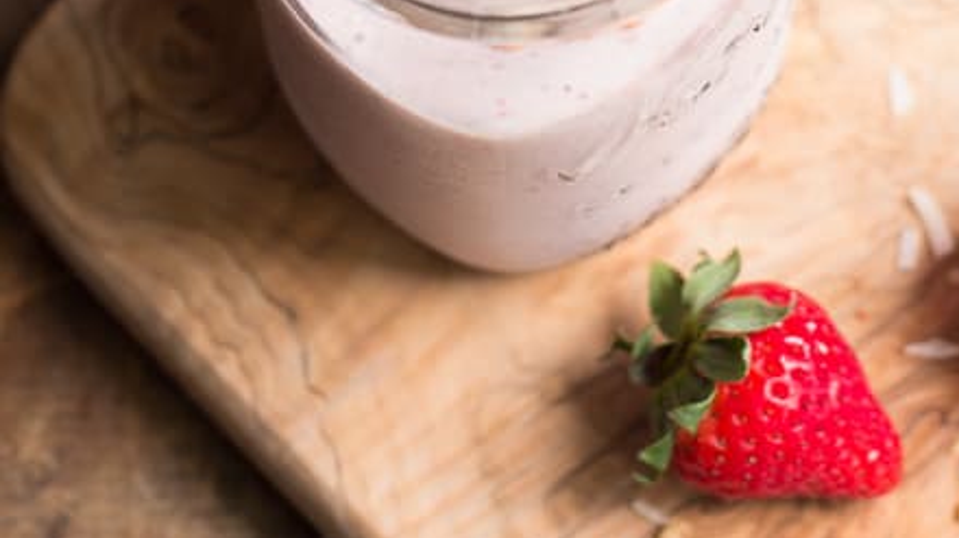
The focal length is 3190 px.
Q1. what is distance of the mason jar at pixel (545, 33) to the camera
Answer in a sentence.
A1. It's roughly 17.3 in from the lens.

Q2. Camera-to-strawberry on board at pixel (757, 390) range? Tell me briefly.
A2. Close to 19.6 in.

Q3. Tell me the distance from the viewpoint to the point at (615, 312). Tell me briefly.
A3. 20.9 in.

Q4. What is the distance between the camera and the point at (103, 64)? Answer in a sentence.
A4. That's 21.7 in.

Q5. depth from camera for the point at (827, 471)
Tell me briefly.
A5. Approximately 19.8 in.

